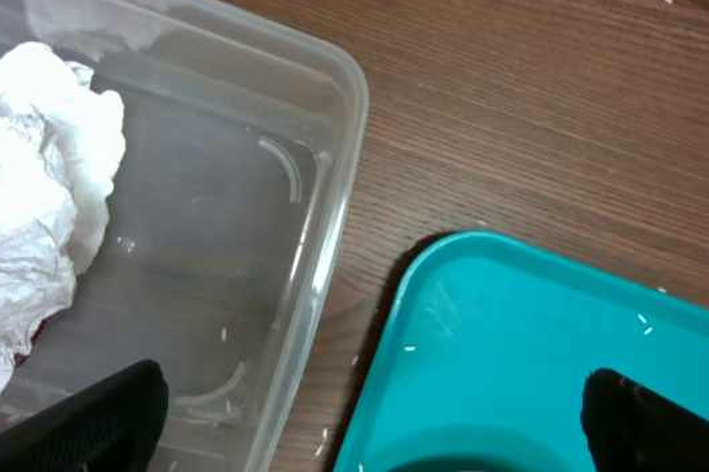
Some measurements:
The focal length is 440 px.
Question: What's the distance from the claw tips to the white tissue at (x=32, y=136)?
Answer: I estimate 184 mm.

Question: Where is the teal tray at (x=511, y=319) left-right relative to the gripper fingers, and how far?
Answer: My estimate is 81 mm right.

Question: How far in front of the end effector tip, along its axis, is the teal tray at (x=511, y=319)?
Answer: Something like 141 mm.

